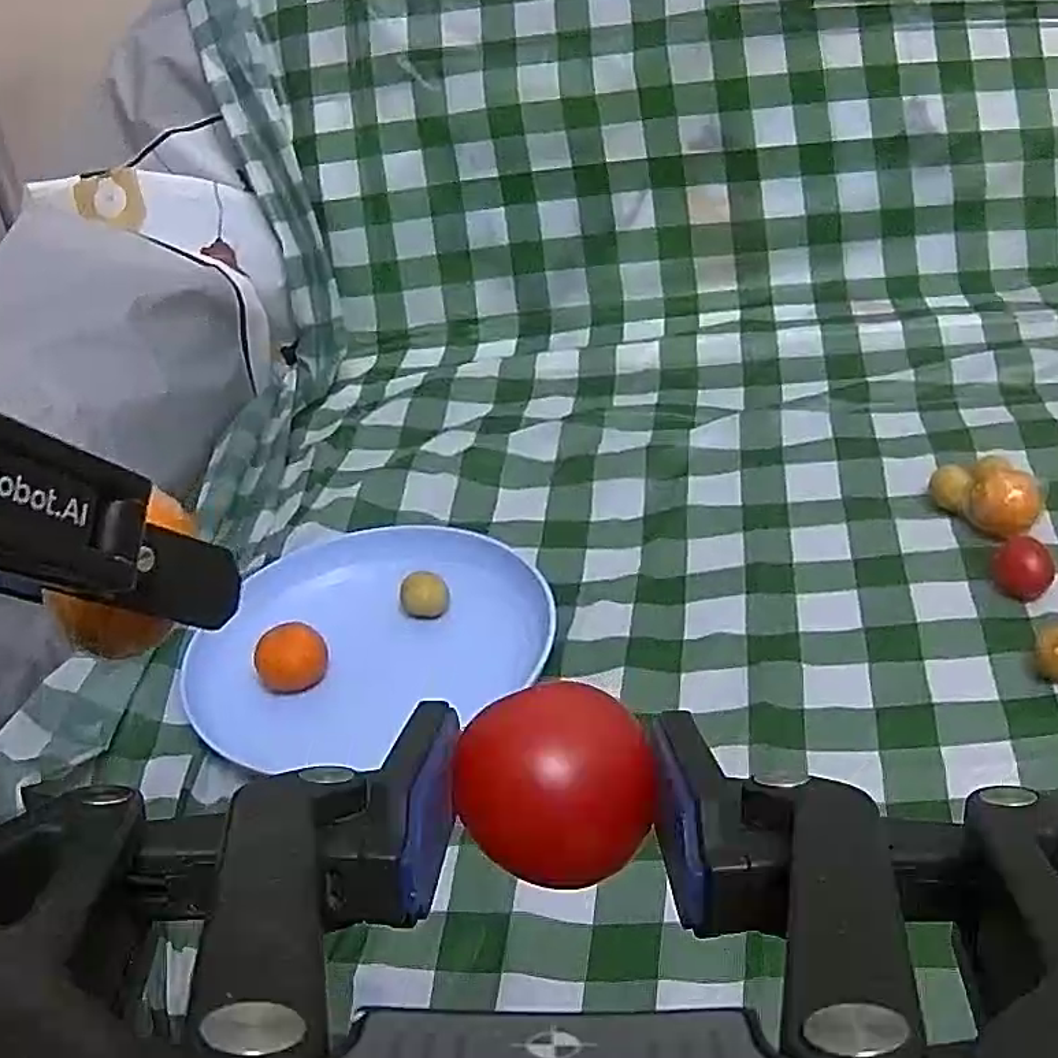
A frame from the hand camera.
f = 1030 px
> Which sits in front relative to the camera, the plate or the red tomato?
The red tomato.
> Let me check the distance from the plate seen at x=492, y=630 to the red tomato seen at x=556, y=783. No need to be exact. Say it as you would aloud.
Four hundred ten millimetres.
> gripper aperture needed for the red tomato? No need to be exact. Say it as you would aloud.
Twenty-five millimetres.
